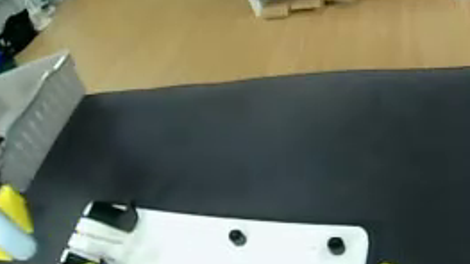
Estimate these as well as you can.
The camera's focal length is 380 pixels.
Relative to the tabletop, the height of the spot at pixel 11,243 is 115 mm.
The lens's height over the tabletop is 261 mm.
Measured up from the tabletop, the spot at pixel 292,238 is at 0 mm.
